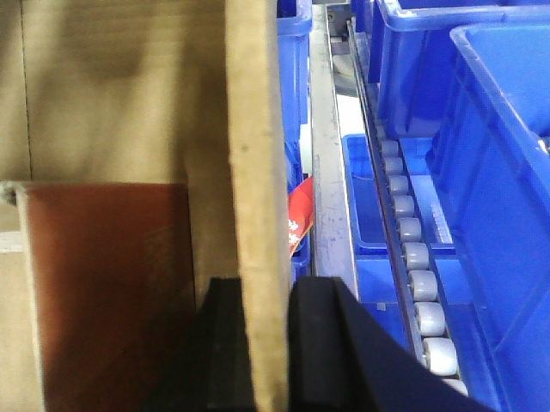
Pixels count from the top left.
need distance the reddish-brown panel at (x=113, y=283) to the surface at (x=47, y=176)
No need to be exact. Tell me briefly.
15cm
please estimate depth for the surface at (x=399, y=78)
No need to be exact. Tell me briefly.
Depth: 53cm.
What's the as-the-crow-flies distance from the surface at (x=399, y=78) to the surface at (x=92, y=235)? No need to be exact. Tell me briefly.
Roughly 48cm in a straight line.
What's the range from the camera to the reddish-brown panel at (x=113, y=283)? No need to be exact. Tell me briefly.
Close to 13cm.
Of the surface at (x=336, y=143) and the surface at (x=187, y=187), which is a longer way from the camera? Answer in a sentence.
The surface at (x=336, y=143) lies farther out.
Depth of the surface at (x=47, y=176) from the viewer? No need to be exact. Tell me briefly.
Maybe 25cm.
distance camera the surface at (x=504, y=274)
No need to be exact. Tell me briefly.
Roughly 37cm from the viewpoint.
